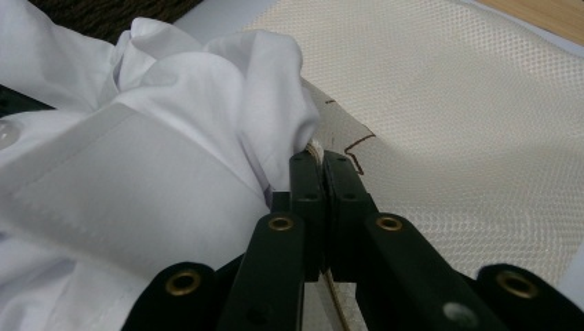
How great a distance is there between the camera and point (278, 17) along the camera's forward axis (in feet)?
0.890

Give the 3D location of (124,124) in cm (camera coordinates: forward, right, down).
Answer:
(14.7, -8.2, -2.1)

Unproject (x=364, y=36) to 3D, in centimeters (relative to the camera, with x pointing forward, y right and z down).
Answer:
(25.9, 6.4, -11.3)

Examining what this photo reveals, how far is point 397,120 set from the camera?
9.09 inches

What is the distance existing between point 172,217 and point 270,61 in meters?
0.082

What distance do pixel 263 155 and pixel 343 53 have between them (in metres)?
0.169

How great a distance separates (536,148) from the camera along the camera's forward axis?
221 millimetres

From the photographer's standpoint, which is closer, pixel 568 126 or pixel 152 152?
pixel 152 152

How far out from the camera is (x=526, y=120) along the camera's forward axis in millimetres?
229

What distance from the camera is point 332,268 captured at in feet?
0.270

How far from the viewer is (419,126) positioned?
230mm

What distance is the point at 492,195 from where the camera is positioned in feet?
0.679

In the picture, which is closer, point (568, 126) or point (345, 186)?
point (345, 186)

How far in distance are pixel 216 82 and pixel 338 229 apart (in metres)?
0.104

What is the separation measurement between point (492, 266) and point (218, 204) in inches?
4.09

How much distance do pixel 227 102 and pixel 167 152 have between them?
0.037m

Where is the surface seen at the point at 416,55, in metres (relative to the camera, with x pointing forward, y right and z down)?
(0.250, 0.106, -0.093)

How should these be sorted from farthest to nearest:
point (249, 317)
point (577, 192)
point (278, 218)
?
point (577, 192)
point (278, 218)
point (249, 317)

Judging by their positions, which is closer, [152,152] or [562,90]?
[152,152]

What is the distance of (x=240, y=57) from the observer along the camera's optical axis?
158 mm

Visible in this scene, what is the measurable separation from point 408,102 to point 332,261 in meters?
0.190

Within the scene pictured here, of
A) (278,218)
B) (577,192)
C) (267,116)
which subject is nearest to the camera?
(278,218)

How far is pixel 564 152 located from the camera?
0.715ft
